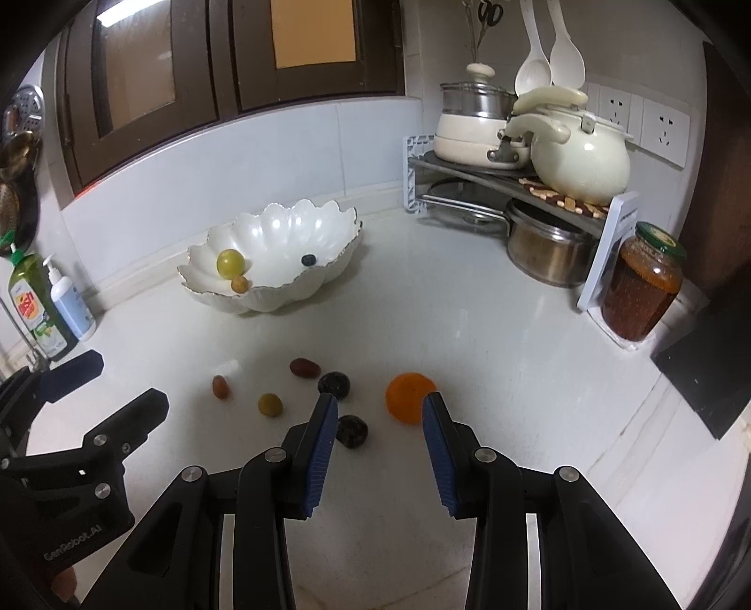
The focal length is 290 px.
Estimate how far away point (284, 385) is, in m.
0.28
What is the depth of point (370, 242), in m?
0.48
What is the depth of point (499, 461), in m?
0.07
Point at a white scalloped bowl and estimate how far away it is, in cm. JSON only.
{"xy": [272, 240], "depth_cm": 47.8}
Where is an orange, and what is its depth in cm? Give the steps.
Pixel: (408, 390)
Edges: (397, 418), (420, 373)
Apparent size = √((420 − 397)² + (418 − 373)²) = 51 px
True size ≈ 4.2 cm
Distance = focal length × true size ÷ apparent size = 290 × 4.2 ÷ 51 = 23.9 cm
